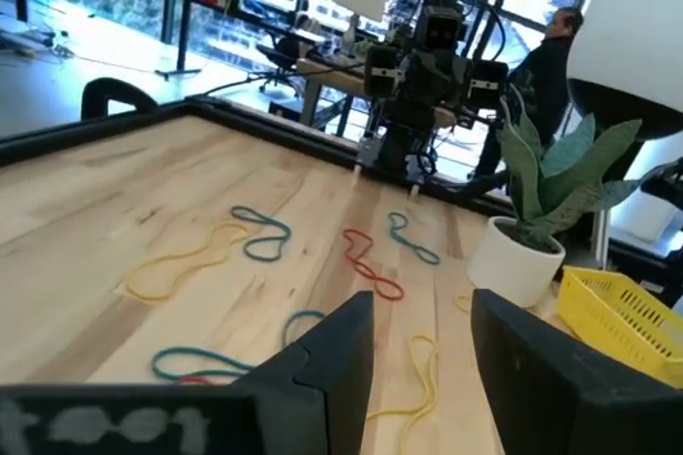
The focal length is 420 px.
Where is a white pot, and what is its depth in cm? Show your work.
Location: (510, 270)
Edges: (480, 245), (550, 280)
Size in pixels = sqrt((550 - 480)^2 + (280 - 245)^2) = 78 px
Physical size: about 9.0 cm
Distance from the camera = focal length * physical size / size in pixels = 420 * 9.0 / 78 = 48.5 cm
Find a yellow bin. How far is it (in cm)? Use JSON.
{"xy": [614, 315], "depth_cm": 42.3}
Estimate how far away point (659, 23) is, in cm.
47.8
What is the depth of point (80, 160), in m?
0.46
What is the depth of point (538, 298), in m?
0.51
